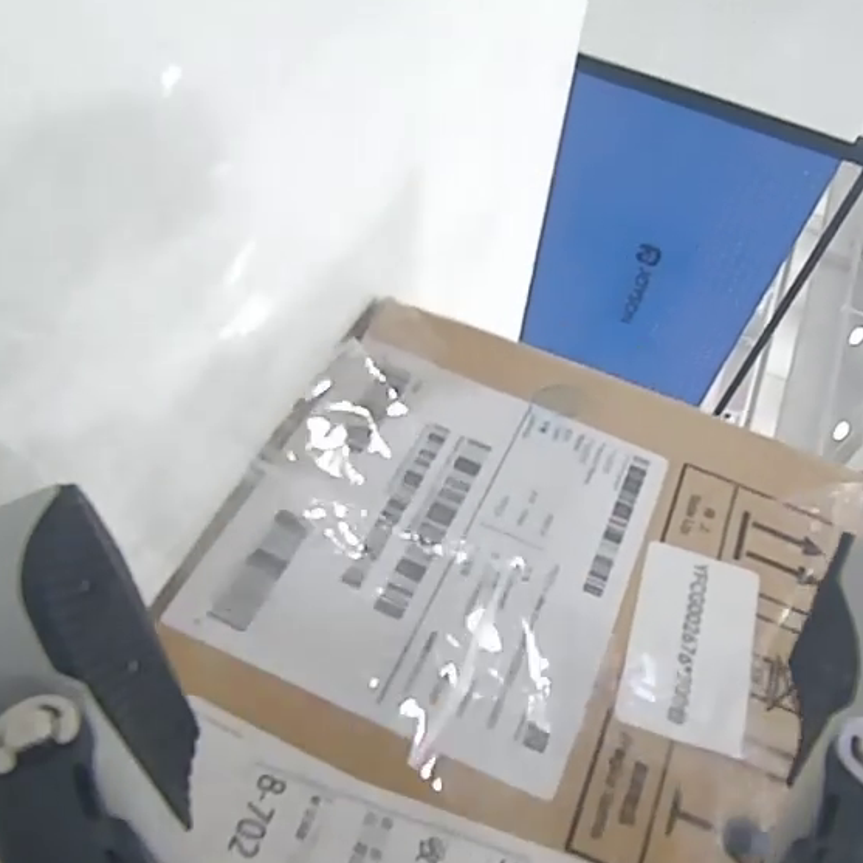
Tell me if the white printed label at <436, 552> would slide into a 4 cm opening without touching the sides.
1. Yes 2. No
2
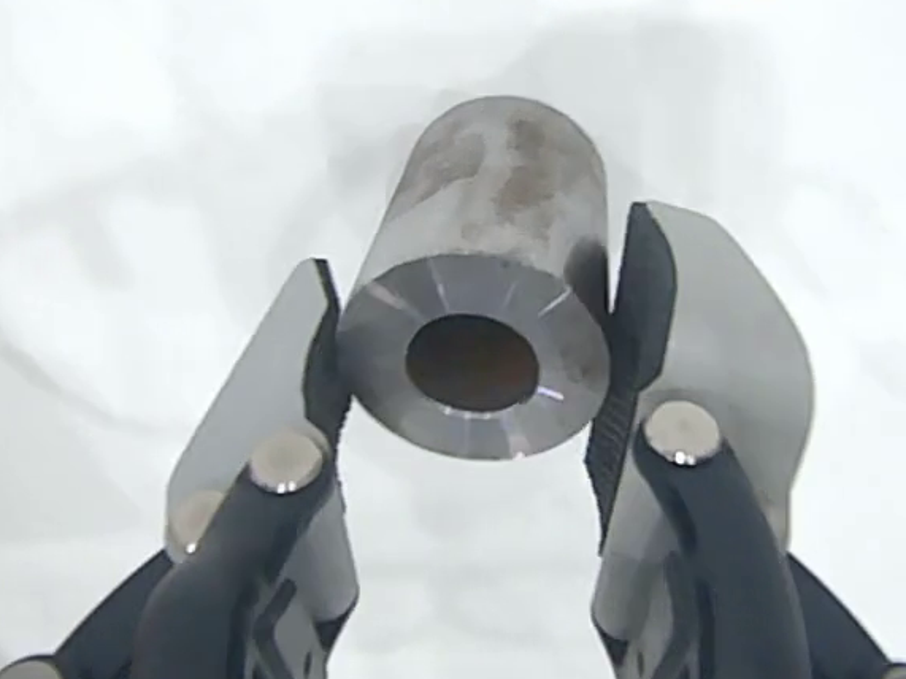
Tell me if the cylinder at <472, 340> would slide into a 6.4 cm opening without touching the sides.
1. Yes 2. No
1
